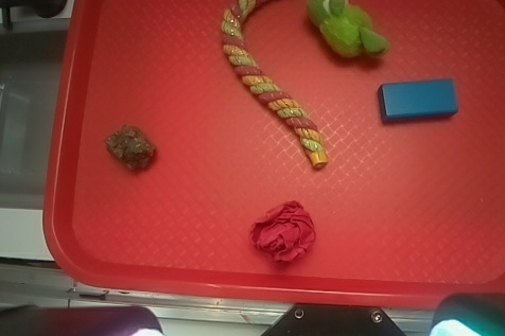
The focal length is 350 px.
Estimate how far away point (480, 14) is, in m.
0.302
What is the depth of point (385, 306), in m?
0.264
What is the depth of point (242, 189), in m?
0.290
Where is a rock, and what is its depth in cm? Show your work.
Position in the image: (129, 146)
Opposite edges: (114, 131), (149, 165)
Size in pixels = sqrt((149 - 114)^2 + (165 - 131)^2) = 49 px
True size: about 3.8 cm
Depth = focal length * true size / size in pixels = 350 * 3.8 / 49 = 27.1 cm
